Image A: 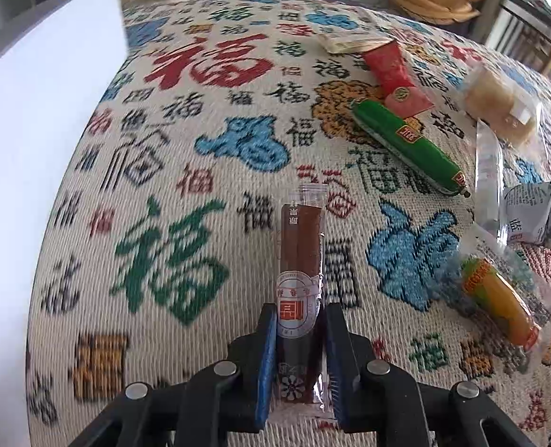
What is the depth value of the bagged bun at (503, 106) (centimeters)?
~18.2cm
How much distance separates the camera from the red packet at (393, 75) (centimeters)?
~20.0cm
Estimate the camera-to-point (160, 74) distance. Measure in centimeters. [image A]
~22.4cm
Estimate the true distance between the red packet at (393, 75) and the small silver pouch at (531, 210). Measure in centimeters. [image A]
~14.6cm
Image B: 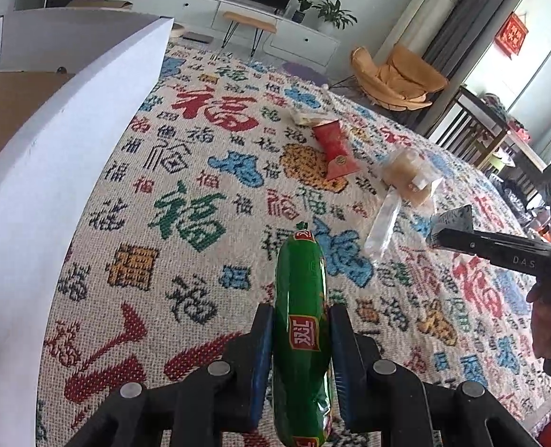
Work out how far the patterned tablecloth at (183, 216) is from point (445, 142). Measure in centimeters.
~248.9cm
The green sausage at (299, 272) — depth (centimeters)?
~11.5cm
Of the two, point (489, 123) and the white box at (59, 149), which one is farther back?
point (489, 123)
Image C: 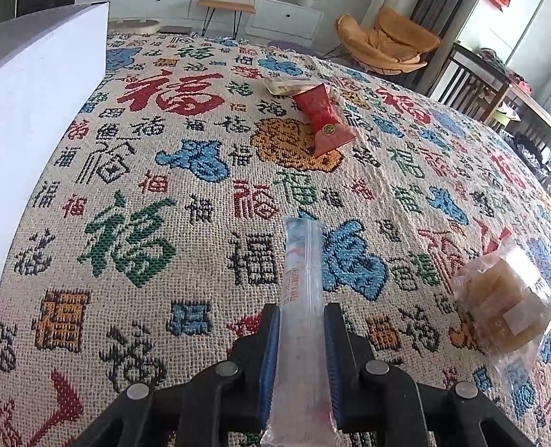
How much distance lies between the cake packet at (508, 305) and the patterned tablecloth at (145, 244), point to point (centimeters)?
~25.0cm
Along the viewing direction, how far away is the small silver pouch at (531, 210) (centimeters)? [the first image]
~13.5cm
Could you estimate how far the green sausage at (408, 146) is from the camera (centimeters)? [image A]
~16.5cm
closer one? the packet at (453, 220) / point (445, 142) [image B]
the packet at (453, 220)
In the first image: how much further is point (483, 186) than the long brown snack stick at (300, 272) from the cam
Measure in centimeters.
~4.7cm
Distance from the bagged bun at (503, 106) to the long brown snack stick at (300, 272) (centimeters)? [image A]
~23.3cm
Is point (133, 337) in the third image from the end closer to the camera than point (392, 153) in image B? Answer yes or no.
yes
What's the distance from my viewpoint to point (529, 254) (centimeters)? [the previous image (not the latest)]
~16.0cm
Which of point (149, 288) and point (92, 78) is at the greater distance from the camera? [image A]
point (92, 78)
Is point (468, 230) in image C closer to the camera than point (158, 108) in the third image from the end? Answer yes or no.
no
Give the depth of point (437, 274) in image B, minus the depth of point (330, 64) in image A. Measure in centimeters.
5.4cm
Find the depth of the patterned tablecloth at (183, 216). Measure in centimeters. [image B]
~22.6cm
